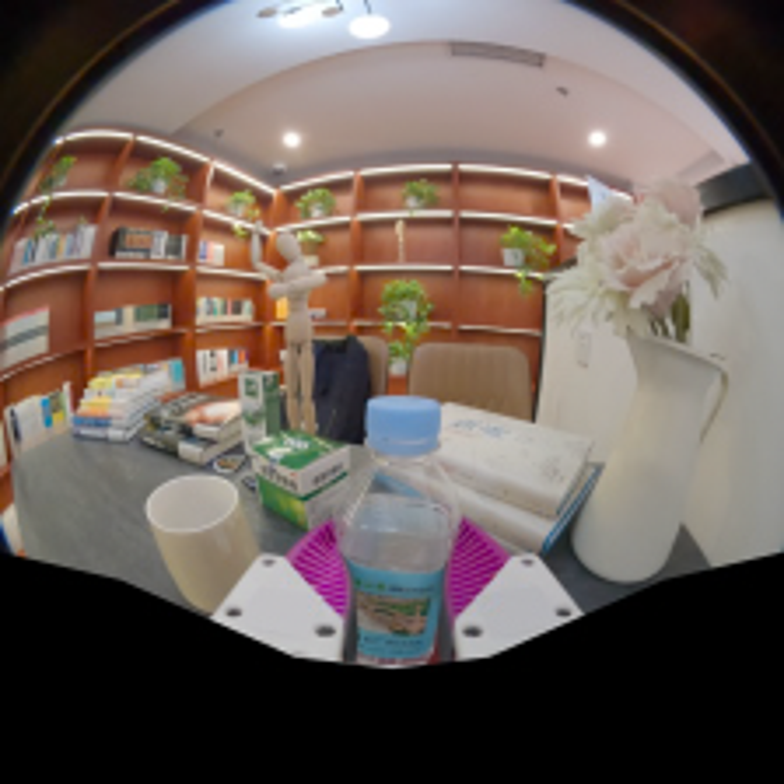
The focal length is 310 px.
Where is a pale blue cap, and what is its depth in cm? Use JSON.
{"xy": [400, 425], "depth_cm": 9.8}
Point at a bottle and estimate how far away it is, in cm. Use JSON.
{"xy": [397, 516], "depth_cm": 9.4}
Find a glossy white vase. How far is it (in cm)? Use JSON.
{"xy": [628, 530], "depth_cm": 17.2}
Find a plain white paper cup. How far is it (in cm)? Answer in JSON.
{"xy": [204, 540], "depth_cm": 14.6}
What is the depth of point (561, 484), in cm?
23.2
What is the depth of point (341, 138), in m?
1.658
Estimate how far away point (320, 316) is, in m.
2.448
